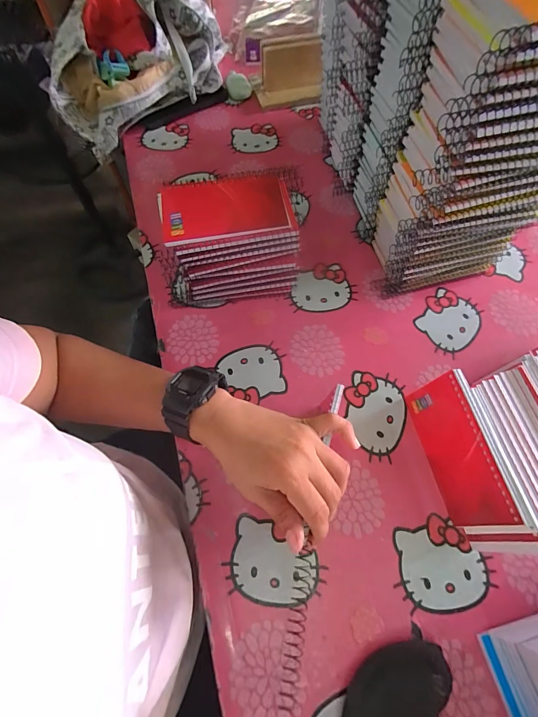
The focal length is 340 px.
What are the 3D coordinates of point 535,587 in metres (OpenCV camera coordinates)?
(0.241, 0.205, 0.319)

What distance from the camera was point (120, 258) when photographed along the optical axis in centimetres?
137.8

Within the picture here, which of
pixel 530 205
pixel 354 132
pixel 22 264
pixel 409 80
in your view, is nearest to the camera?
pixel 409 80

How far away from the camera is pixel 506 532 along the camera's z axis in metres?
0.293

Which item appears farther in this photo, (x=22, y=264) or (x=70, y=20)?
(x=22, y=264)

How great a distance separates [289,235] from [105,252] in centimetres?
128.1

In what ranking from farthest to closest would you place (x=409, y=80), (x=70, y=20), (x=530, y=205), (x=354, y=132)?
(x=70, y=20) > (x=354, y=132) > (x=530, y=205) > (x=409, y=80)

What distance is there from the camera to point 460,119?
0.738ft

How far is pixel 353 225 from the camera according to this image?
1.601 ft

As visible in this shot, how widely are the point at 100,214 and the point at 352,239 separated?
131.3 centimetres

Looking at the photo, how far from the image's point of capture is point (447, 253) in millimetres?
380

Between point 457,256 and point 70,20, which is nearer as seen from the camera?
point 457,256

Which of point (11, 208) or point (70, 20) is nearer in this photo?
point (70, 20)

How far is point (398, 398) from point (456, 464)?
0.090 meters

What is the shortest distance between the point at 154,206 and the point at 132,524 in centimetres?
43.3

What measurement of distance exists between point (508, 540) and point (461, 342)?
0.211 m

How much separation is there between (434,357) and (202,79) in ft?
1.976

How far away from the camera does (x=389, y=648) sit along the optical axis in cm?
29.9

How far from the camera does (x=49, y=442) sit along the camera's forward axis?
22.6 centimetres

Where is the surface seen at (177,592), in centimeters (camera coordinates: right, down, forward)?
(-7.6, 19.6, 30.5)

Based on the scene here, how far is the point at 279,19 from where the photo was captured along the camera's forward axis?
2.322 ft

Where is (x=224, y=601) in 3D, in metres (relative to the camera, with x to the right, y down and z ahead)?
(-0.039, 0.215, 0.322)

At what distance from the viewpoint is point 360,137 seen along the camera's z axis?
0.435 metres
